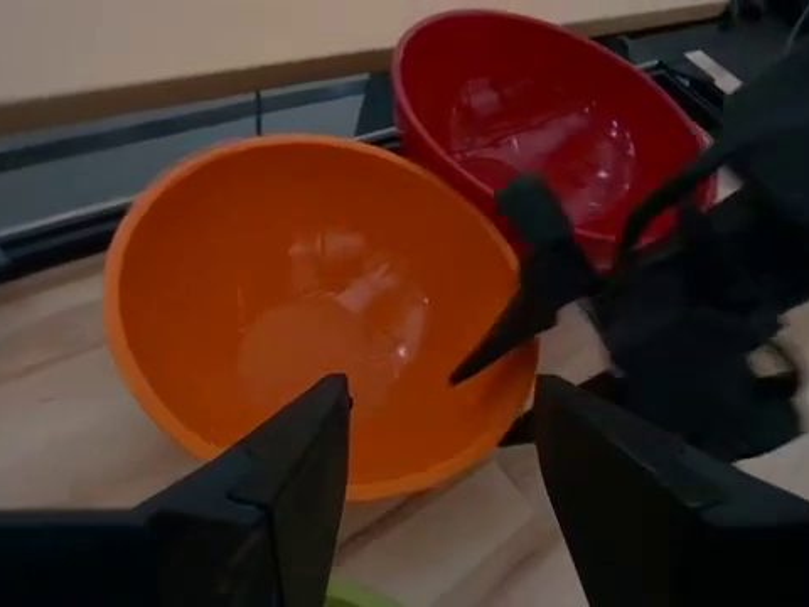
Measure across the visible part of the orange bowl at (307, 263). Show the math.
Actual span ≈ 21.0 cm
Edge pixels: (108, 253), (534, 369)
Apparent span = √((534 − 108)² + (369 − 253)²) = 442 px
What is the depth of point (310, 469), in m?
0.07
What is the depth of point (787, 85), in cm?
17.2
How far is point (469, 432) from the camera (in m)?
0.27
